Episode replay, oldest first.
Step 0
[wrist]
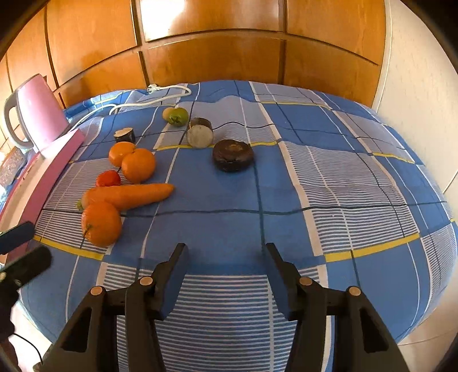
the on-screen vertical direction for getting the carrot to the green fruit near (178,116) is up
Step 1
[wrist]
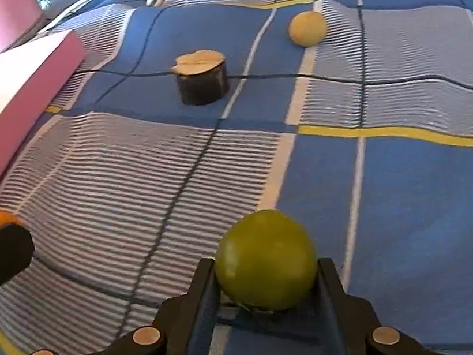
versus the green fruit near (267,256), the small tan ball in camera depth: farther
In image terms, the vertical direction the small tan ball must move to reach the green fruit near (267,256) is down.
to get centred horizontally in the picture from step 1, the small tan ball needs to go left.
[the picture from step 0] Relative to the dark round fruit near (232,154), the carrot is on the left in the image.
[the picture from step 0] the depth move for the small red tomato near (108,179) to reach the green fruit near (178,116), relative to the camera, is farther
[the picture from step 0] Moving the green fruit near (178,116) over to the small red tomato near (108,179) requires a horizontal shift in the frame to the left.
